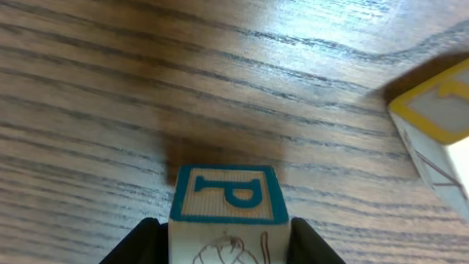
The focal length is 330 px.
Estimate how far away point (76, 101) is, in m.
0.100
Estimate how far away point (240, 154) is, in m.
0.105
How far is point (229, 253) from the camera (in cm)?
8.2
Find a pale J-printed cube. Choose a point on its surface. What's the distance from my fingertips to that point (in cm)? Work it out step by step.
Where the fingertips would meet: at (212, 237), depth ≈ 9.5 cm
Pale J-printed cube: at (229, 222), depth ≈ 8.2 cm
Forward = object depth - fingertip depth = 8.2 - 9.5 = -1.3 cm
Right of the fingertips ≈ 0.4 cm
Down from the fingertips ≈ -0.8 cm
Straight-line distance = √(forward² + right² + down²) = √((-1.3)² + 0.4² + (-0.8)²) = 1.6 cm
